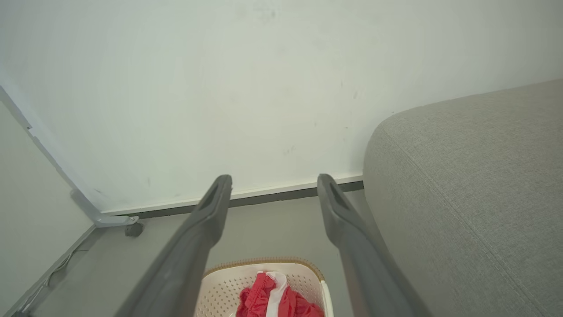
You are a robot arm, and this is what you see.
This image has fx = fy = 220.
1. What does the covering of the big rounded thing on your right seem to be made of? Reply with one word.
Fabric
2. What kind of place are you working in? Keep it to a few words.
Indoors, beside a white wall
3. Tell me the distance between the camera and the basket at column 228, row 277.
50.6cm.
4. In terms of distance to the camera, which is greater: the spot at column 407, row 221 or the spot at column 218, row 287?
It would be the spot at column 218, row 287.
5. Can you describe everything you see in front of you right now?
Between my two grey gripper fingers I see a pale basket holding red and white cloth, resting on a grey floor. A rounded grey upholstered piece fills the right side, and a white wall with a few scuff marks stands behind. On the left there is a white panel with a frame and a small dark caster at its foot.
6. whether the spot at column 224, row 49 is farther from the viewer than the red clothing at column 264, row 297
Write 1 for yes and 0 for no.
1
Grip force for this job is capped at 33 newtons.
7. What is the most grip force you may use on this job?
I may use at most 33 newtons of grip force.
